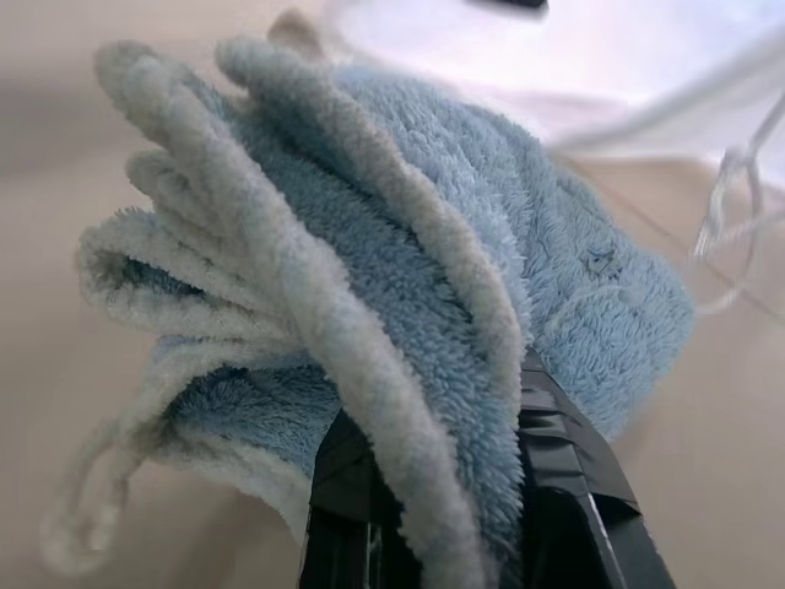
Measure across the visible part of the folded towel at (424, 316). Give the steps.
Real size ≈ 12.1 cm
Endpoints: (82, 280), (682, 344)
Apparent size = √((682 - 82)² + (344 - 280)²) = 603 px
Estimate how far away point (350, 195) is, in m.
0.062
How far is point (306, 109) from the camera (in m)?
0.062
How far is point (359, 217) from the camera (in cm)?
6.1
